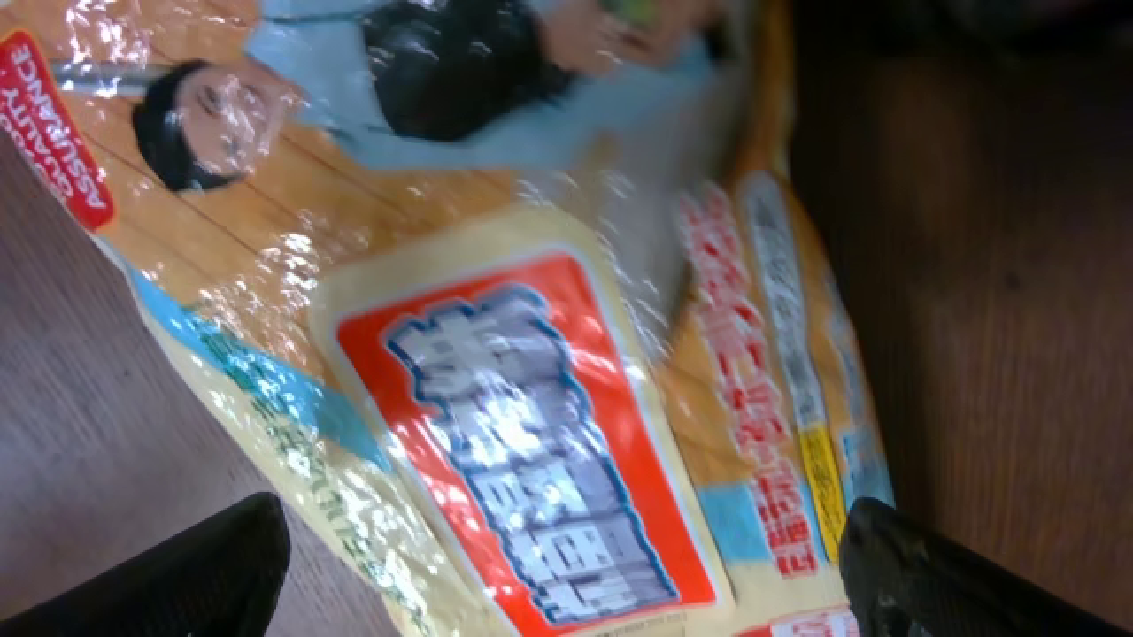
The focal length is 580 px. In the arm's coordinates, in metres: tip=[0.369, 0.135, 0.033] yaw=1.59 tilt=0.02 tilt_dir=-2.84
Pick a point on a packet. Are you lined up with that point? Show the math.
Packet: at (505, 335)
Where the gripper would land: (560, 485)
Offset right in the image ~ -0.009 m
Offset up in the image ~ 0.029 m
Image right, in the arm's axes = (cos(yaw), sin(yaw)) = (cos(1.59), sin(1.59)) = (-0.019, 1.000)
Image up, in the arm's axes = (-sin(yaw), cos(yaw)) = (-1.000, -0.019)
Move = offset right * image right + offset up * image up = -0.009 * (-0.019, 1.000) + 0.029 * (-1.000, -0.019) = (-0.029, -0.010) m
Goal = tip + move = (0.369, 0.135) + (-0.029, -0.010) = (0.340, 0.125) m
Distance to move = sqrt((-0.029)**2 + (-0.010)**2) = 0.031 m
Lined up (within 0.02 m)? 0.031 >= 0.02, so no
